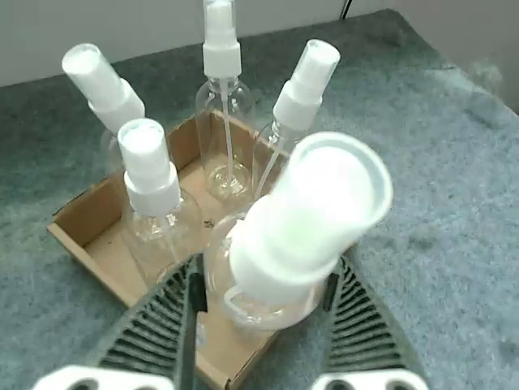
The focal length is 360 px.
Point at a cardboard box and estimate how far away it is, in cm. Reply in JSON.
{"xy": [87, 227], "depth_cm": 26.0}
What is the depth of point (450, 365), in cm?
23.5
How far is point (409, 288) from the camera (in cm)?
26.4
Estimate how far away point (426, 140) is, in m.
0.358
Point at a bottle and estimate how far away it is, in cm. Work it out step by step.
Location: (296, 107)
Edges: (273, 111), (309, 130)
Size in pixels = √((309 − 273)² + (130 − 111)²) = 41 px
Actual size ≈ 2.3 cm
Depth = focal length × actual size ÷ size in pixels = 360 × 2.3 ÷ 41 = 20.2 cm
